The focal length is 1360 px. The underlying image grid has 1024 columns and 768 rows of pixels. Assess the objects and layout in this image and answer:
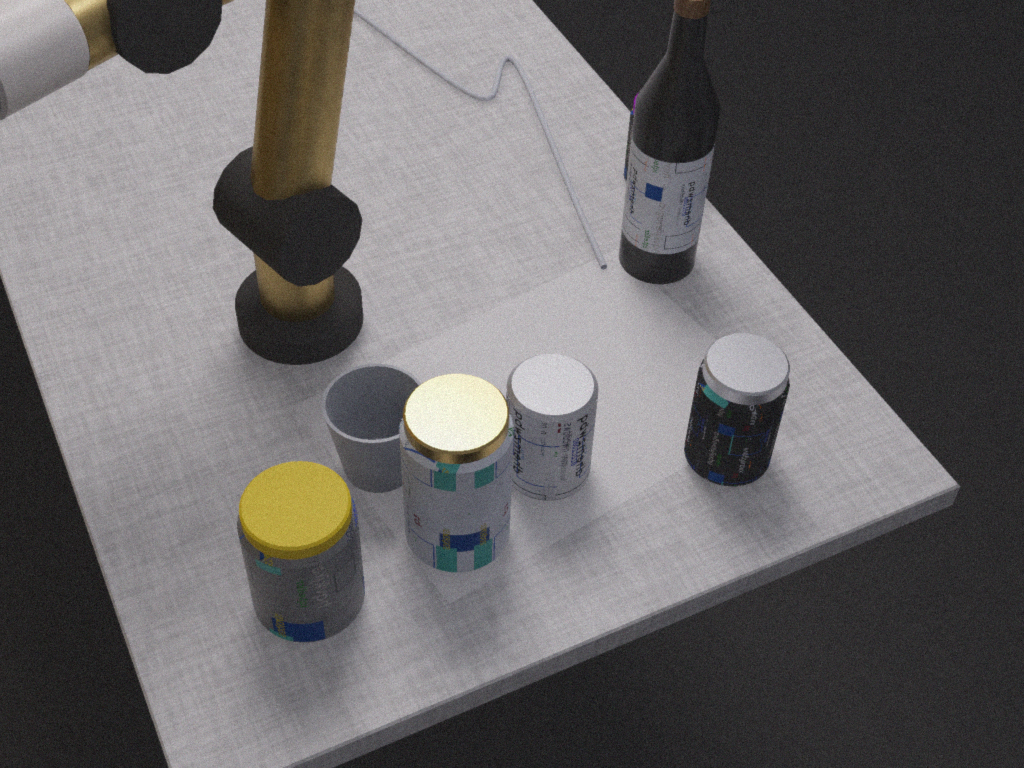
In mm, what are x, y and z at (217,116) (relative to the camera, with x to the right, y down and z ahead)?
(-323, -293, 1490)

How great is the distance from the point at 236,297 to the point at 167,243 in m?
0.142

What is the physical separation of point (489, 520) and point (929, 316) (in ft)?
4.990

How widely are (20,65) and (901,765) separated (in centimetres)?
141.9

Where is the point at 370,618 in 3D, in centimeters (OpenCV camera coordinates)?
(-11.1, 18.4, 106.7)

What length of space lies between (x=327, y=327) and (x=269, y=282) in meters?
0.067

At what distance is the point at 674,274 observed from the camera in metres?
1.322

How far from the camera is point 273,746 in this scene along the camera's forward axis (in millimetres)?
993

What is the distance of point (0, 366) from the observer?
87.85 inches

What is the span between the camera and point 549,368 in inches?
43.32

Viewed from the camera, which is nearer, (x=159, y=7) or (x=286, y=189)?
(x=159, y=7)

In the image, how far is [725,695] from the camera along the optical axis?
1859 millimetres

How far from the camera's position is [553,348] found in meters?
1.267

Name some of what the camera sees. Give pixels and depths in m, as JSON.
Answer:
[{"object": "jar", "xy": [301, 551], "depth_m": 0.962}]

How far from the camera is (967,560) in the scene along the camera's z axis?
6.622 ft

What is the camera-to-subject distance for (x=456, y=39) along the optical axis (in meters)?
1.599

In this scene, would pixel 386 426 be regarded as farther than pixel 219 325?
No

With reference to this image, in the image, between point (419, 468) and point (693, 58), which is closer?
point (419, 468)
